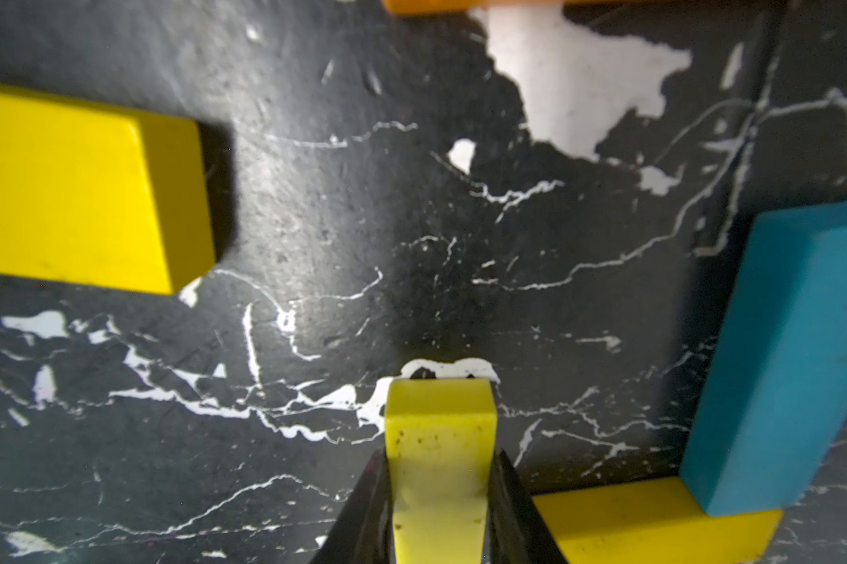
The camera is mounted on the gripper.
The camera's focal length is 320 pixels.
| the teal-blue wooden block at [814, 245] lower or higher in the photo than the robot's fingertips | higher |
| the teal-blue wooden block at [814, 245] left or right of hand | right |
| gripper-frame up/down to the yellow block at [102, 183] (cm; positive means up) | +7.8 |
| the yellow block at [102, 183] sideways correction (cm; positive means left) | +5.6 |
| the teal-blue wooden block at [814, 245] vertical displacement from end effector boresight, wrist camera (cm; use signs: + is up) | +6.6 |
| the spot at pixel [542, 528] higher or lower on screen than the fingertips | lower |
